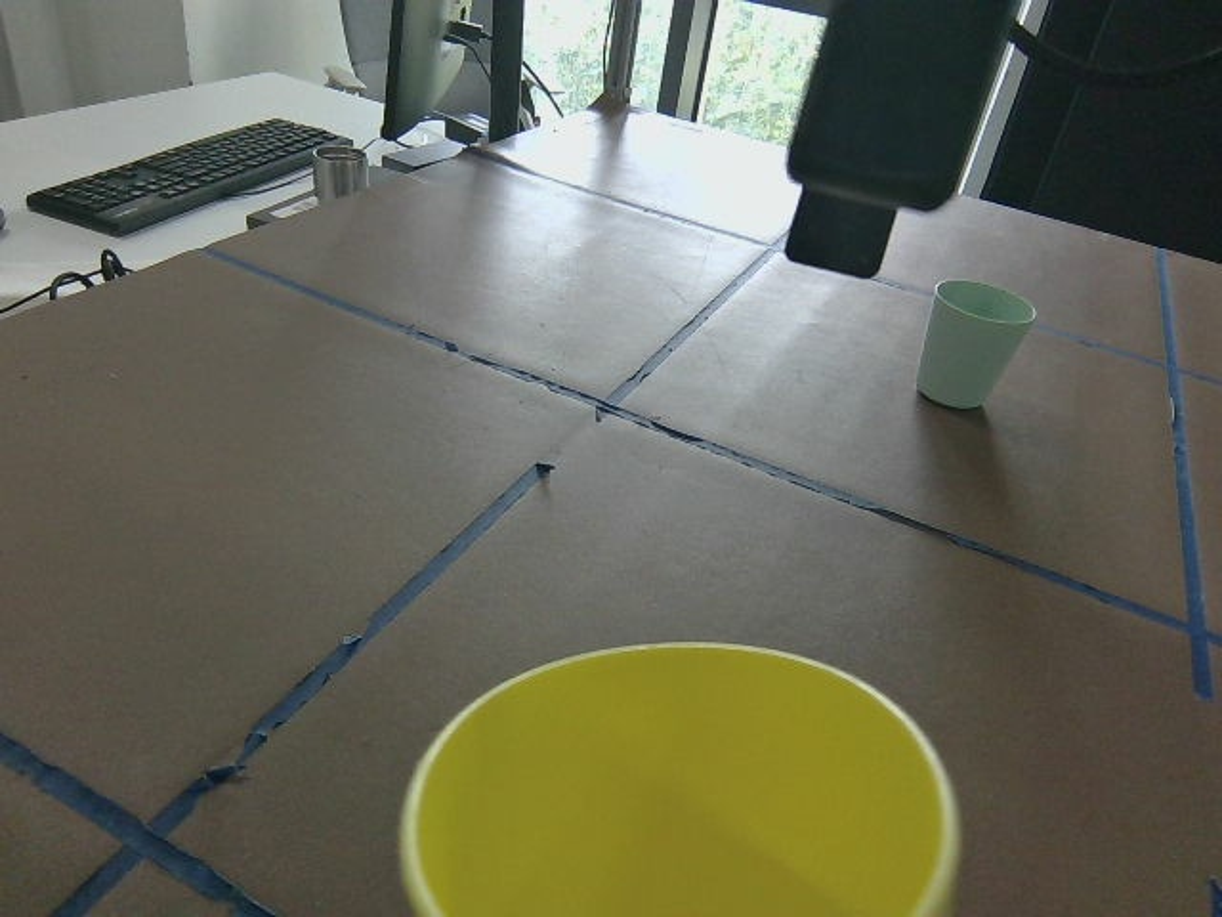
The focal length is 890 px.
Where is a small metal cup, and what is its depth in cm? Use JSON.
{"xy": [340, 167], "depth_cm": 93.3}
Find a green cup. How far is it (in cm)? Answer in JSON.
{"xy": [978, 319], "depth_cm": 65.1}
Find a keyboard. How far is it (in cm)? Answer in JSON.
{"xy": [117, 201], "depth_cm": 99.5}
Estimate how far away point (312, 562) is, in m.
0.474
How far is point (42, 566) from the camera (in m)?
0.447
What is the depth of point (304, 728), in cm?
38.9
